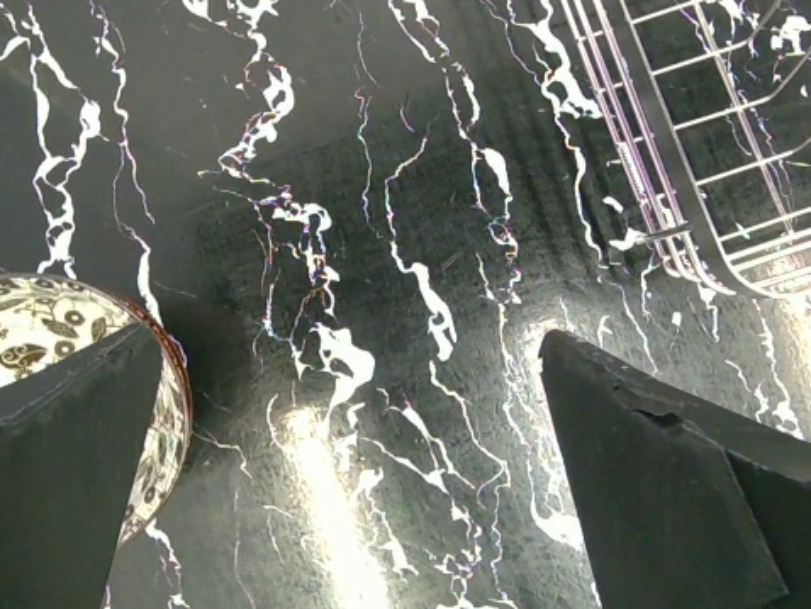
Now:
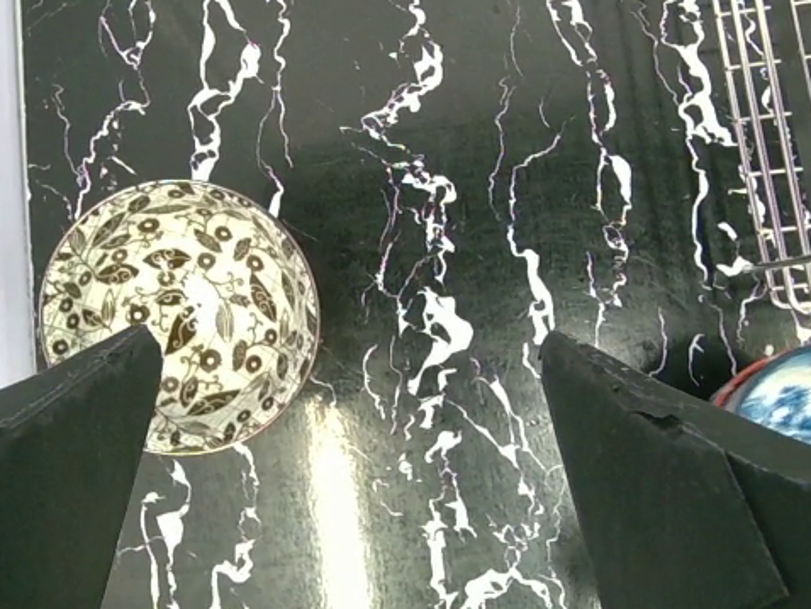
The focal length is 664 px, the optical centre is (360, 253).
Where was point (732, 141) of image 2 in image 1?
[599, 112]
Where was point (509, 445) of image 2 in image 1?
[434, 471]
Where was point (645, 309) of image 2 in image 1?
[546, 301]
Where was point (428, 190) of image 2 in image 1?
[301, 221]
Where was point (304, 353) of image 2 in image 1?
[177, 433]
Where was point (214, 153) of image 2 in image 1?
[70, 224]
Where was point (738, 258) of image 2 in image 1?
[629, 230]
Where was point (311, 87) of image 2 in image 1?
[159, 135]
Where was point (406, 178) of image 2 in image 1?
[276, 213]
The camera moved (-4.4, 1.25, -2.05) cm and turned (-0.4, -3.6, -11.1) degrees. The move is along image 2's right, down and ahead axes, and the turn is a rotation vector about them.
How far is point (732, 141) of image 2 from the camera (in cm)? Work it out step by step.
In image 1: (599, 112)
Lens distortion: small
With the camera's turn undone = (599, 112) rotated by (0.4, 3.6, 11.1) degrees = (671, 158)
Disparity in x = 671 − 732 = -61 px
Pixels from centre = 671 − 360 = 311 px
Depth = (focal length × move right − pixels from centre × move ahead) ÷ disparity = (664 × (-4.4) − 311 × (-2.05)) ÷ (-61) = (-2921.6 − (-637.55)) ÷ (-61) = -2284.05 ÷ (-61) = 37.4 cm
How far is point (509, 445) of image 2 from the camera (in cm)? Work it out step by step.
In image 1: (434, 471)
Lens distortion: small
With the camera's turn undone = (434, 471) rotated by (0.4, 3.6, 11.1) degrees = (433, 482)
Disparity in x = 433 − 509 = -76 px
Pixels from centre = 433 − 360 = 73 px
Depth = (focal length × move right − pixels from centre × move ahead) ÷ disparity = (664 × (-4.4) − 73 × (-2.05)) ÷ (-76) = (-2921.6 − (-149.65)) ÷ (-76) = -2771.95 ÷ (-76) = 36.5 cm
